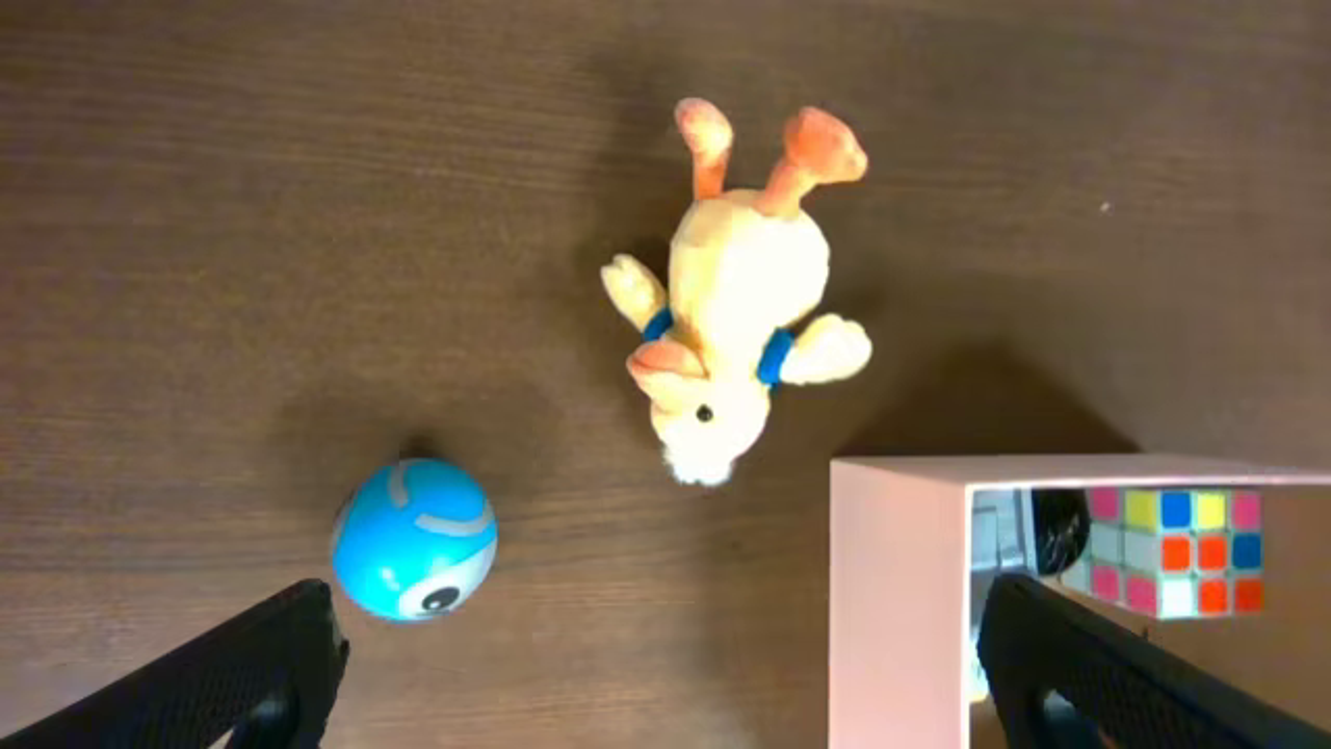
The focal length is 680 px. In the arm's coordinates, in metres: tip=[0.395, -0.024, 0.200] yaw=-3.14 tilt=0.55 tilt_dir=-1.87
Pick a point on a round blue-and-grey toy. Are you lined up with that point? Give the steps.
Round blue-and-grey toy: pixel (412, 533)
Where the gripper would land: (577, 481)
Offset right in the picture: about -0.060 m
Offset up in the picture: about -0.013 m
Picture right, in the arm's axes = (cos(yaw), sin(yaw)) = (cos(-3.14), sin(-3.14)) = (-1.000, -0.002)
Picture up, in the arm's axes = (-sin(yaw), cos(yaw)) = (0.002, -1.000)
Move = offset right * picture right + offset up * picture up = -0.060 * (-1.000, -0.002) + (-0.013) * (0.002, -1.000) = (0.060, 0.013) m
Target = tip + move = (0.395, -0.024) + (0.060, 0.013) = (0.455, -0.011) m
Length of the move = sqrt(0.060^2 + 0.013^2) = 0.061 m
Lined up (within 0.02 m)? 0.061 >= 0.02, so no
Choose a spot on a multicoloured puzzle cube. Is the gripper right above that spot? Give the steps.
Multicoloured puzzle cube: pixel (1171, 558)
Where the gripper would land: (577, 481)
Offset right in the picture: about 0.256 m
Offset up in the picture: about -0.030 m
Picture right, in the arm's axes = (cos(yaw), sin(yaw)) = (cos(-3.14), sin(-3.14)) = (-1.000, -0.002)
Picture up, in the arm's axes = (-sin(yaw), cos(yaw)) = (0.002, -1.000)
Move = offset right * picture right + offset up * picture up = 0.256 * (-1.000, -0.002) + (-0.030) * (0.002, -1.000) = (-0.256, 0.029) m
Target = tip + move = (0.395, -0.024) + (-0.256, 0.029) = (0.139, 0.005) m
Length of the move = sqrt((-0.256)^2 + 0.029^2) = 0.258 m
Lined up (within 0.02 m)? 0.258 >= 0.02, so no
